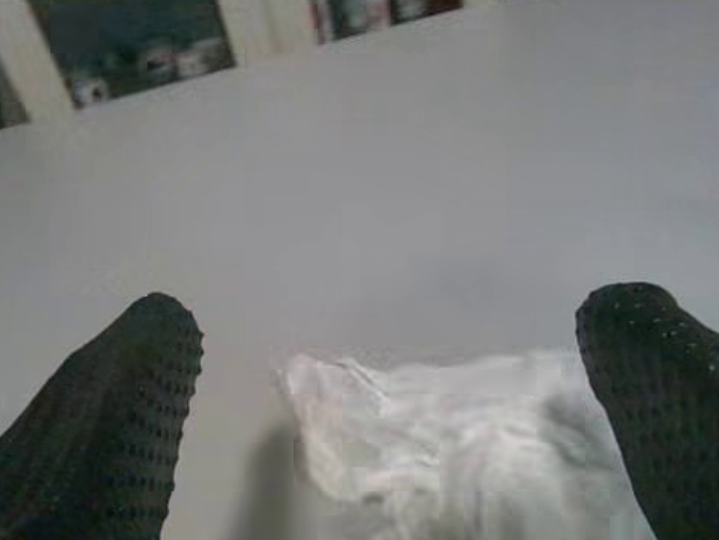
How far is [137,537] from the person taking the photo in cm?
7.1

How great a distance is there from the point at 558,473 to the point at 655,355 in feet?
0.227

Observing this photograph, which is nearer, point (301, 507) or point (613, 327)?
point (613, 327)

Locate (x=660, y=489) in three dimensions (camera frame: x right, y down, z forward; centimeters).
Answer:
(3.8, 2.8, 7.9)

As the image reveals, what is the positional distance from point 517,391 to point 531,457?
0.022 meters

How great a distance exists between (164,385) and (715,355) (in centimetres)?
7.0

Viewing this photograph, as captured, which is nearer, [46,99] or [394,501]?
[394,501]

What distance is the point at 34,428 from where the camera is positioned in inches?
2.54

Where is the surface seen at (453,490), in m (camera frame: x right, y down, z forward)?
(0.022, 0.051, 0.143)

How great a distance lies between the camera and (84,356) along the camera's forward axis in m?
0.078

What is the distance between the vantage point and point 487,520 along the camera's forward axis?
135mm

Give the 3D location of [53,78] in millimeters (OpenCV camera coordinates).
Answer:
(-406, -255, 805)

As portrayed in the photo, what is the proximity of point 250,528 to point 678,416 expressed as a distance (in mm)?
108

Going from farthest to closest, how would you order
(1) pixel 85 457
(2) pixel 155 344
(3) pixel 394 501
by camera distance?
(3) pixel 394 501, (2) pixel 155 344, (1) pixel 85 457

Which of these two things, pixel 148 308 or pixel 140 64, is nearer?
pixel 148 308

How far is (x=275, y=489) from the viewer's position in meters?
0.156

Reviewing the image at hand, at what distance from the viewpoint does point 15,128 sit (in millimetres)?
536

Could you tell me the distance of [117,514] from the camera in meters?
0.067

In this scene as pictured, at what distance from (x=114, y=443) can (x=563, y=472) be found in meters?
0.107

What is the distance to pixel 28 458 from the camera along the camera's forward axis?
0.200 ft

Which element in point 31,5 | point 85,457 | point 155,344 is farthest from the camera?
point 31,5

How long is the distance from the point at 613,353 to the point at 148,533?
6.8 centimetres

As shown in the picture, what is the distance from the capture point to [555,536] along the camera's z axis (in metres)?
0.128
